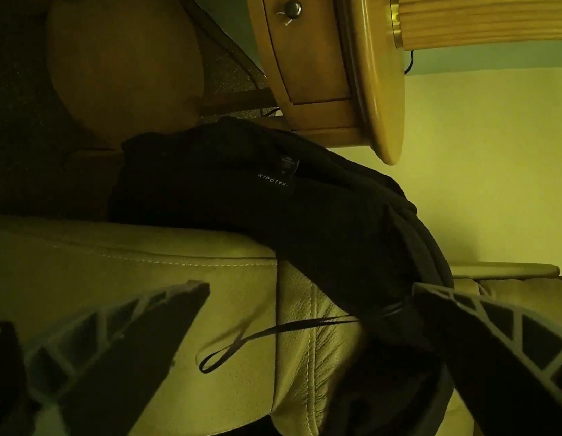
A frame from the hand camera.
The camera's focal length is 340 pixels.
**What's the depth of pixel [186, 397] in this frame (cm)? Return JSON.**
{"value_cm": 21.7}

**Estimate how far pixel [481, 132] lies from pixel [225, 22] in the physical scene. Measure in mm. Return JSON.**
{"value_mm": 999}

